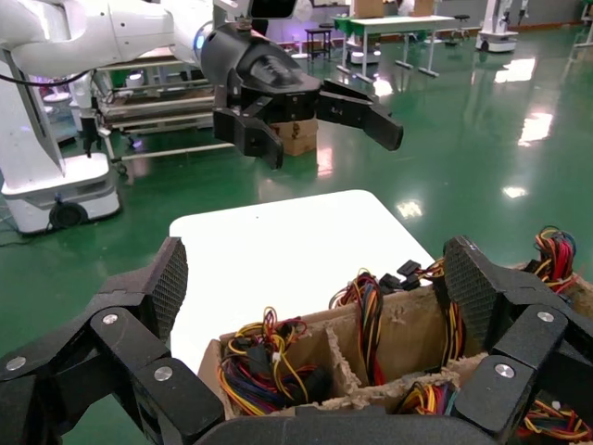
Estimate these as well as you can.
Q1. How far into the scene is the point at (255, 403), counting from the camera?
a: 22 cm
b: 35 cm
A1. b

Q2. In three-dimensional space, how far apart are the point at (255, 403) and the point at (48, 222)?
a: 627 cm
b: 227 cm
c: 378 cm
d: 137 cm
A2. b

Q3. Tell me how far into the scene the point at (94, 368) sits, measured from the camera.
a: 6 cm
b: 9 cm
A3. b

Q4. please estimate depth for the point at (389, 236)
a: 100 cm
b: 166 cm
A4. a

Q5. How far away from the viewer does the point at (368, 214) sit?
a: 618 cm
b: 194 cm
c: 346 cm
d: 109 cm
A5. d

